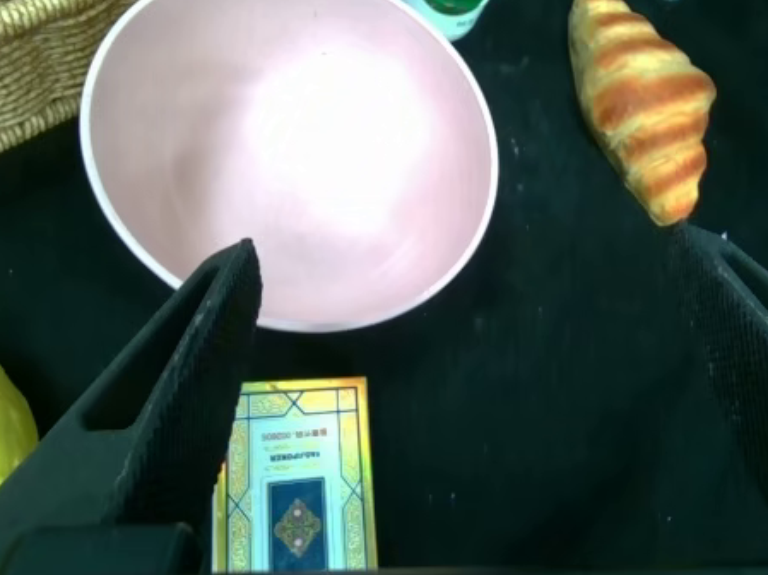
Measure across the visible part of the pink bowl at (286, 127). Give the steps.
Real size: about 14.8 cm
Edge pixels: (94, 58), (485, 228)
Size in the image = sqrt((485 - 94)^2 + (228 - 58)^2) = 426 px
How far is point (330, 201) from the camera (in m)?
0.261
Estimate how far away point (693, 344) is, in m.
0.313
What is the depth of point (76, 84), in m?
0.229
